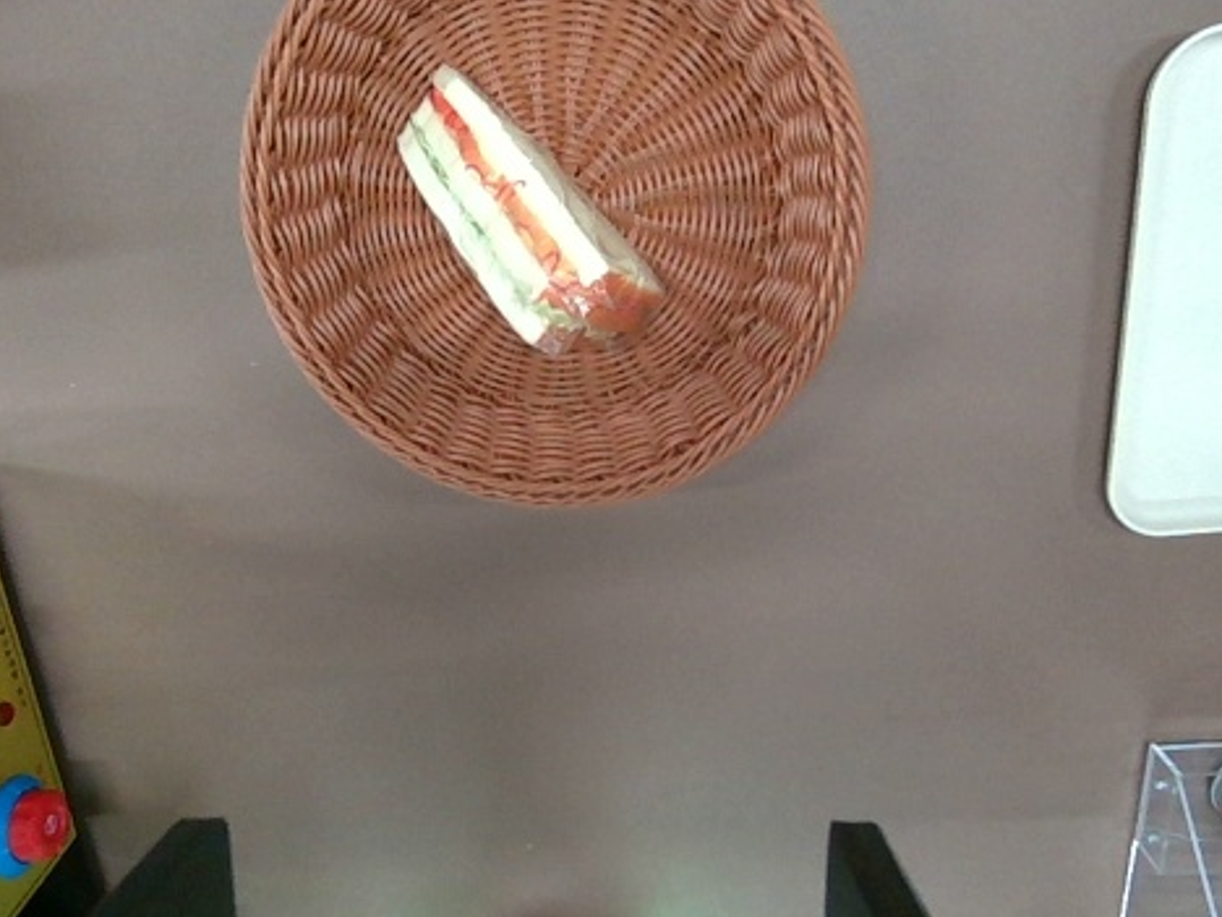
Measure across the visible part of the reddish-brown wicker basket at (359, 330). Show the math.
Real size ≈ 29.0 cm
Edge pixels: (241, 188), (868, 188)
Size in pixels = 868 − 241 = 627 px
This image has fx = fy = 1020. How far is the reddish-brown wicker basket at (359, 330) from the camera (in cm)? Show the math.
Depth = focal length × real size / size in pixels = 1020 × 29.0 / 627 = 47.2 cm
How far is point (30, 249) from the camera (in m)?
0.536
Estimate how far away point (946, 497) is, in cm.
57.9
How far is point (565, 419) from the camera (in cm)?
54.8
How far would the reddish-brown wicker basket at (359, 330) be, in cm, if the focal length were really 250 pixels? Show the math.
Depth = focal length × real size / size in pixels = 250 × 29.0 / 627 = 11.6 cm
